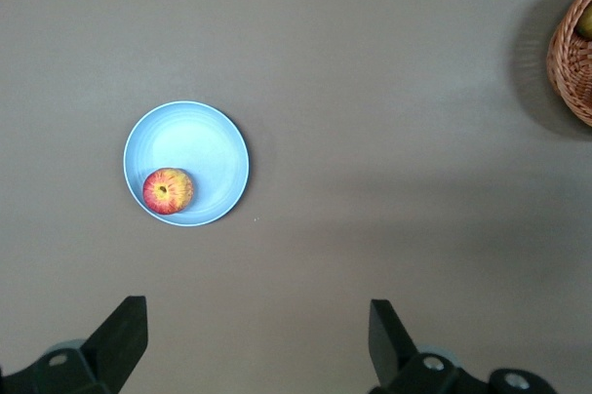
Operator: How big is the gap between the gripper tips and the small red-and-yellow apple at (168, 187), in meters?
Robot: 0.437 m
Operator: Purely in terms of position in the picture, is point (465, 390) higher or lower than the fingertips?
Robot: lower
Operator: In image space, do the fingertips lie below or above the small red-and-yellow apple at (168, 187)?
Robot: below
